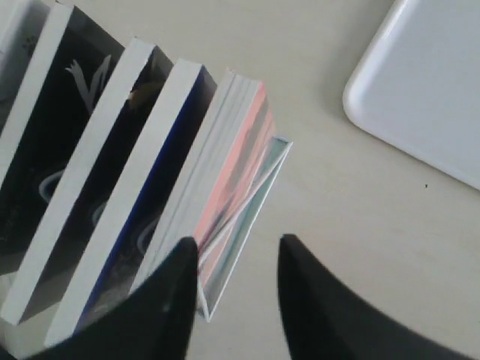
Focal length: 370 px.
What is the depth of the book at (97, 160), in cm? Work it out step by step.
True span ~ 14.0 cm
Opposite edges: (21, 319), (153, 45)
Apparent span = sqrt((153 - 21)**2 + (319 - 45)**2) = 304 px
Depth = focal length * true span / apparent span = 370 * 14.0 / 304 = 17.0 cm
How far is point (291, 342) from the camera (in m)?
0.096
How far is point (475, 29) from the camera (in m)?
0.333
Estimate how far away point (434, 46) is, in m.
0.339
